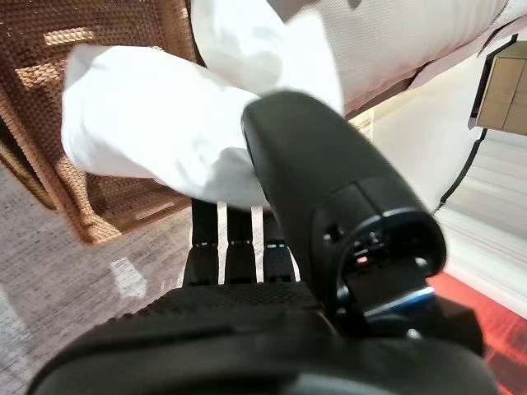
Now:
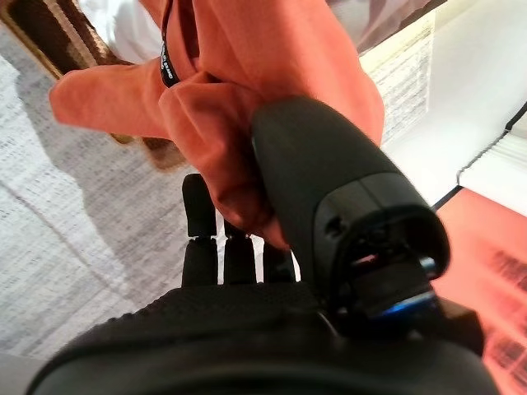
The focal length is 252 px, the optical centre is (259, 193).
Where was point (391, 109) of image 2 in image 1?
hidden
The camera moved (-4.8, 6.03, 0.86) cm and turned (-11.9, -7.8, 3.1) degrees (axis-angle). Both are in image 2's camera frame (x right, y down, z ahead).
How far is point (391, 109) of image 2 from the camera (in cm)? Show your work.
Same point in image 1: hidden, so can't triangulate
Depth ≈ 137.3 cm
